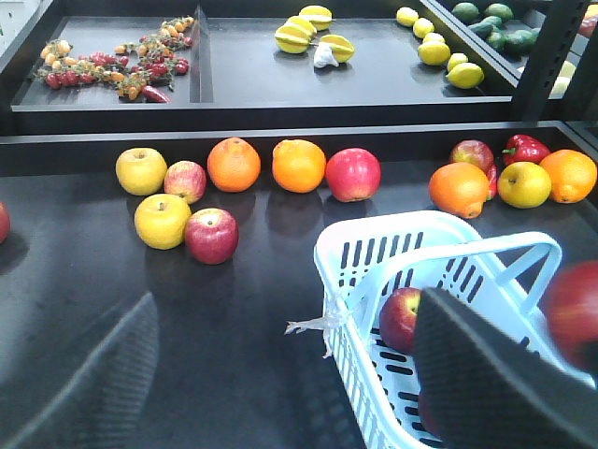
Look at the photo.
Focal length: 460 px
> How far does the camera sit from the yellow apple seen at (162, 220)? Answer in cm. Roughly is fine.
Approximately 66 cm.
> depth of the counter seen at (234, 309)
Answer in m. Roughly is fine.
Depth: 0.62 m.
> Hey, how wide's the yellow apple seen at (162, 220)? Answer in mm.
It measures about 74 mm.
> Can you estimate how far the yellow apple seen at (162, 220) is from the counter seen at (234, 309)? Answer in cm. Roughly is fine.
16 cm or so.
